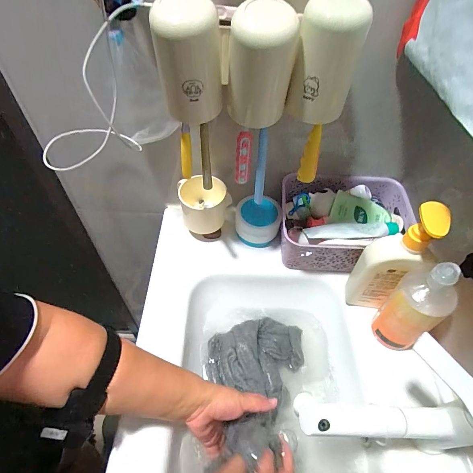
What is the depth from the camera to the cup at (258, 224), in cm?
59.0
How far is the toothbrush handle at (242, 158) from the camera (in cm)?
40.2
